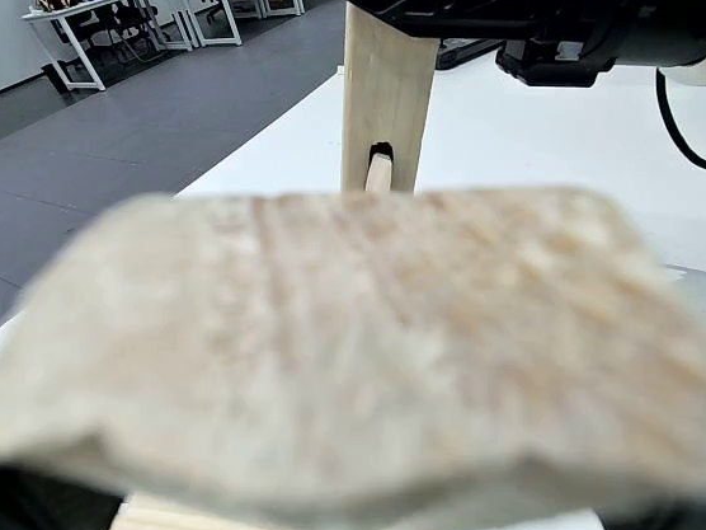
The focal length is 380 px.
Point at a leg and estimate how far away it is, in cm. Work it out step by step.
Pixel: (389, 66)
Opposite edges: (345, 97), (429, 101)
Size in the image = √((429 - 345)² + (101 - 97)²) = 84 px
Real size ≈ 3.4 cm
Depth = focal length · real size / size in the image = 380 · 3.4 / 84 = 15.4 cm
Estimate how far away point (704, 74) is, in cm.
15.7
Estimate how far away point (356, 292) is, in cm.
6.1
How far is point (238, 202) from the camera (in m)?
0.075
